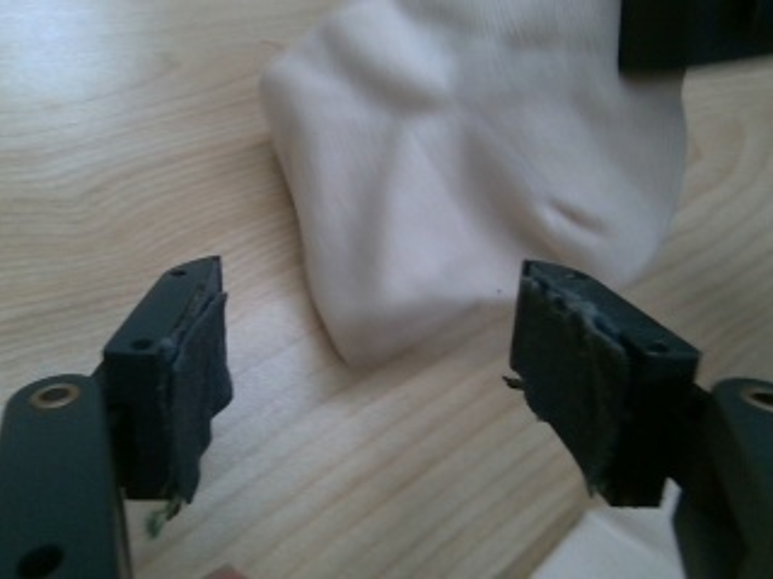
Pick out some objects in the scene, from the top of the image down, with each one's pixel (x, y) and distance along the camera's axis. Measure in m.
white cloth: [426, 150]; 0.130 m
white cloth: [607, 544]; 0.127 m

